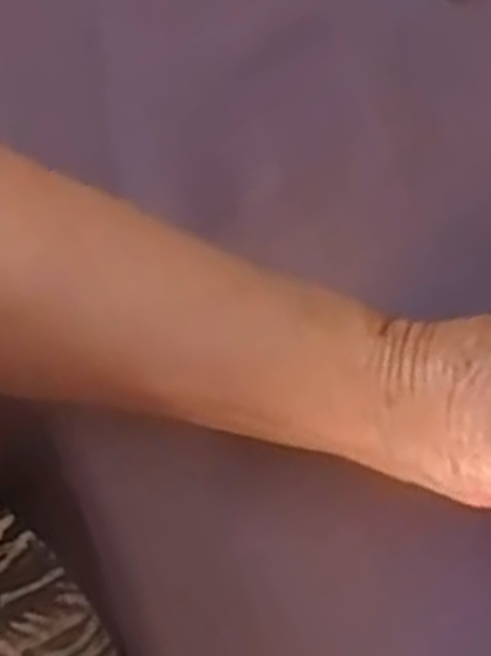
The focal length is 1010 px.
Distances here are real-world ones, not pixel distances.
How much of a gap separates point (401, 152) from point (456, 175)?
2.0 centimetres

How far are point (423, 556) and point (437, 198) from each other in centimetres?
11.3

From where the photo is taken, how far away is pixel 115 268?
0.887 feet

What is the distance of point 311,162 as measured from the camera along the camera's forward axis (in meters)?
0.327

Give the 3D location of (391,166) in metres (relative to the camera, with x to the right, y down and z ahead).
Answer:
(0.048, -0.053, 0.327)

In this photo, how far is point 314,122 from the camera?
32.7 cm

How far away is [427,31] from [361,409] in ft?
0.473

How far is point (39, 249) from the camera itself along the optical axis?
273mm

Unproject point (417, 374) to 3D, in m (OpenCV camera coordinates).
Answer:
(0.042, 0.011, 0.248)

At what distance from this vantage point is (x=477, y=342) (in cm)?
24.4

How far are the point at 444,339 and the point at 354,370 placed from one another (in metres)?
0.023

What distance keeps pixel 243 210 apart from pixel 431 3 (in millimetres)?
94

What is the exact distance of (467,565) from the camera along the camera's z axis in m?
0.297

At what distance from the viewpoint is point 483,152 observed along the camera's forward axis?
32.5 cm

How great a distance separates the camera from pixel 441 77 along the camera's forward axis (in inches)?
12.85

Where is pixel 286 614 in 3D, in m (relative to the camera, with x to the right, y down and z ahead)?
(0.013, 0.087, 0.310)

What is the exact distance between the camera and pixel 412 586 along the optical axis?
30.1cm
